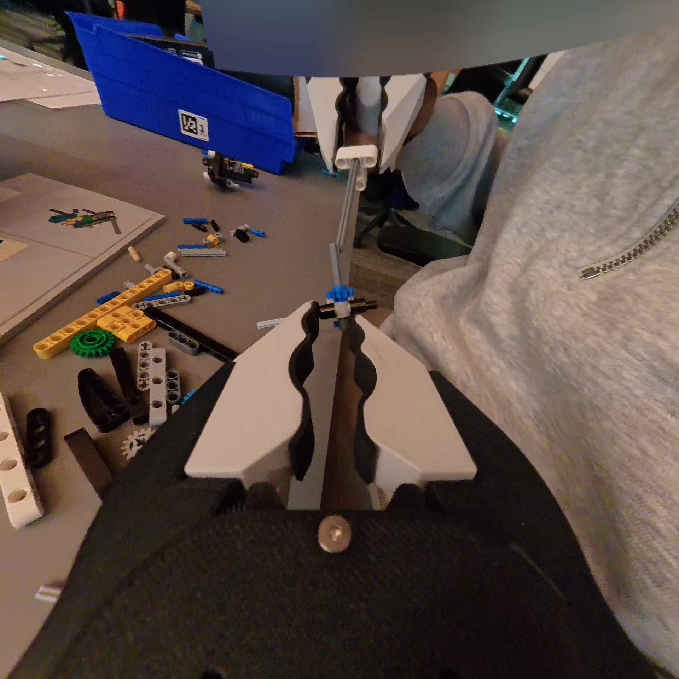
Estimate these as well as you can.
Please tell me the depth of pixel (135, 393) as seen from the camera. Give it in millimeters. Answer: In camera coordinates, pixel (135, 393) has a depth of 164 mm.
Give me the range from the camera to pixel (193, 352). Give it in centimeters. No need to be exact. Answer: Measured from the camera, pixel (193, 352) is 19 cm away.
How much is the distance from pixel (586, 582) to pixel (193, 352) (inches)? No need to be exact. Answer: From pixel (586, 582) to pixel (193, 352) it is 8 in.
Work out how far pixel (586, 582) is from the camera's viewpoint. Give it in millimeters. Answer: The camera sees pixel (586, 582) at a depth of 48 mm.
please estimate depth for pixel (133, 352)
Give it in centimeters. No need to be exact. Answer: Relative to the camera, pixel (133, 352) sits at a depth of 19 cm.
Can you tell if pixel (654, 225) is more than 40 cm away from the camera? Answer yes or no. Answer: no
